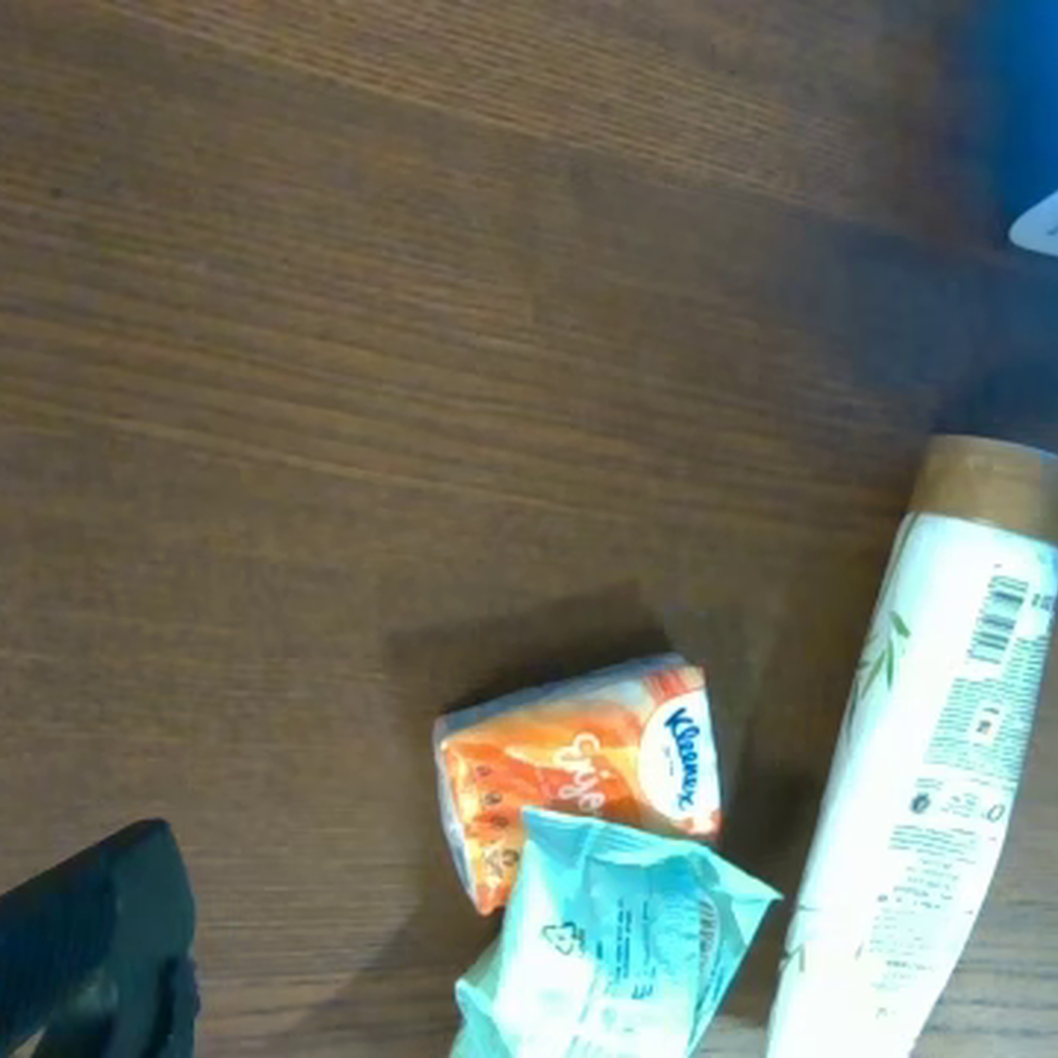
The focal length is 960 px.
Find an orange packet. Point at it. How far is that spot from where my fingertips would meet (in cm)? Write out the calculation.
Where the fingertips would meet: pixel (655, 870), depth: about 9.5 cm
Orange packet: pixel (595, 745), depth: about 25.6 cm
Ahead = object depth - fingertip depth = 25.6 - 9.5 = 16.1 cm
Right of the fingertips: about -1.8 cm
Down from the fingertips: about 2.3 cm
Total distance = sqrt(ahead^2 + right^2 + down^2) = sqrt(16.1^2 + (-1.8)^2 + 2.3^2) = 16.4 cm
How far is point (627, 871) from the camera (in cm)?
25.8
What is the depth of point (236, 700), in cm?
25.3
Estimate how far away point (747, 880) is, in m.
0.27
